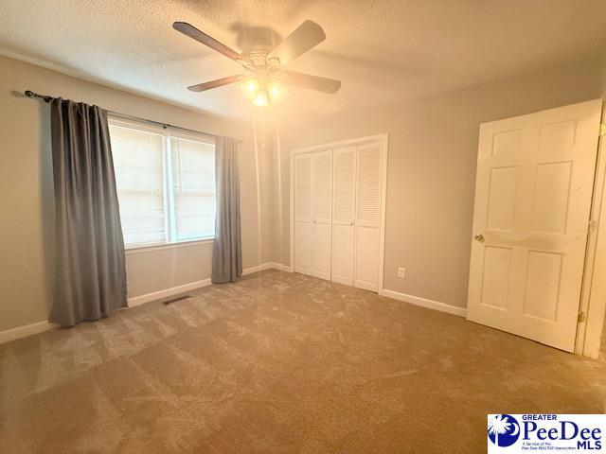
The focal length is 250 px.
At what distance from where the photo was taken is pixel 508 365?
193cm

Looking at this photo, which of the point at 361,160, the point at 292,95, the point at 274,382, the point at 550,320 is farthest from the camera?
the point at 361,160

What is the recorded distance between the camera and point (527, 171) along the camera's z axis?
2240 mm

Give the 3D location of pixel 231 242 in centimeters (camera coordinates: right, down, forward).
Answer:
(-111, 24, 386)

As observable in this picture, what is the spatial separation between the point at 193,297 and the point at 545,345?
3751mm

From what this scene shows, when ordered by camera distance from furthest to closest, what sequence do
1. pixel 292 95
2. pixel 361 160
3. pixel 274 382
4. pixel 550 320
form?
pixel 361 160 → pixel 292 95 → pixel 550 320 → pixel 274 382

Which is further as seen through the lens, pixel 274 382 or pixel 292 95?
pixel 292 95

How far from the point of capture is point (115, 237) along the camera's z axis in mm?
2742

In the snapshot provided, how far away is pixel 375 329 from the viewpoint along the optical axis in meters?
2.48

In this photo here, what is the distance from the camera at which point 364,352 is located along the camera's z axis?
211 cm

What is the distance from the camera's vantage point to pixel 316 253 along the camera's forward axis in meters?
4.11

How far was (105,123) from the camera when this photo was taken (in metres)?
2.62

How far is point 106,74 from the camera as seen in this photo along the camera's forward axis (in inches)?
95.3

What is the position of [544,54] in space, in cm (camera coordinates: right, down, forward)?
(196, -140, 201)

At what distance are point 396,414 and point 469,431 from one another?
38cm

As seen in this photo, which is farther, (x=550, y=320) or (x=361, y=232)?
(x=361, y=232)

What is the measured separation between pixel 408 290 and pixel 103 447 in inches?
120

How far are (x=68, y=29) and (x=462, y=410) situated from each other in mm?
3704

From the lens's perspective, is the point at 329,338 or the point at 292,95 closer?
the point at 329,338

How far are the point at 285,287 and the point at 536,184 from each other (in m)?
3.03

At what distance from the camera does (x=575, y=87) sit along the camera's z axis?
6.95 feet

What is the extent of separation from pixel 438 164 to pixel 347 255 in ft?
5.57

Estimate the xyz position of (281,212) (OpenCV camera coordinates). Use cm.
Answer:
(-39, -27, 453)
